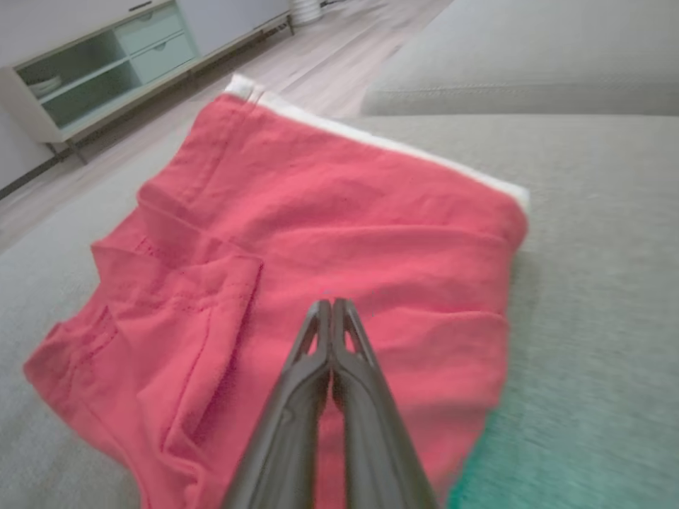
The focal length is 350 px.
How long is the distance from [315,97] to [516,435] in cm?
169.9

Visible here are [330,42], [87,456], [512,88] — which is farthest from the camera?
[330,42]

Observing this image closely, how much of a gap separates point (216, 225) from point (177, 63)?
8.036 ft

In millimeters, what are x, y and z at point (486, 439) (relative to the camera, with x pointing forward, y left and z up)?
(112, -49, -61)

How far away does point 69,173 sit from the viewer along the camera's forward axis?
1751mm

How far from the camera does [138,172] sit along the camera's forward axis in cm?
41.3

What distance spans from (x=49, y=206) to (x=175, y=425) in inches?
74.40

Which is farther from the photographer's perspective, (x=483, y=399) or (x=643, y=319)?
(x=643, y=319)

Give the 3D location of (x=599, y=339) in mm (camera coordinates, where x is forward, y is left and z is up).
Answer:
(126, -95, -31)

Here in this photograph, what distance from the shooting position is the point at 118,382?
112mm

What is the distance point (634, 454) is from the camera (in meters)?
0.098

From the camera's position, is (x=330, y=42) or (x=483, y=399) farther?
(x=330, y=42)

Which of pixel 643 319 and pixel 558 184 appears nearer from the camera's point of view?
pixel 643 319

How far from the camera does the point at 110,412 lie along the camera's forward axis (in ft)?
0.346

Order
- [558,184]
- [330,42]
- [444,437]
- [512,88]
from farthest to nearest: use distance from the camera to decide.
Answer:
[330,42], [512,88], [558,184], [444,437]

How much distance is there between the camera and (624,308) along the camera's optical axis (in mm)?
132

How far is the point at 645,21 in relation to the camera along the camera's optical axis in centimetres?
41.0

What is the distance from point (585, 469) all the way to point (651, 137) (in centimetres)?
21.6

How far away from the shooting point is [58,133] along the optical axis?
5.561 feet

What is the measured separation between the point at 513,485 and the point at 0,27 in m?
2.525

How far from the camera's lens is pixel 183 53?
2131 millimetres

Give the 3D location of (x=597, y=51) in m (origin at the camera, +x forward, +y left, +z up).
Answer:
(0.402, -0.286, 0.225)

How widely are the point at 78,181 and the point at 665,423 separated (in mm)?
2060
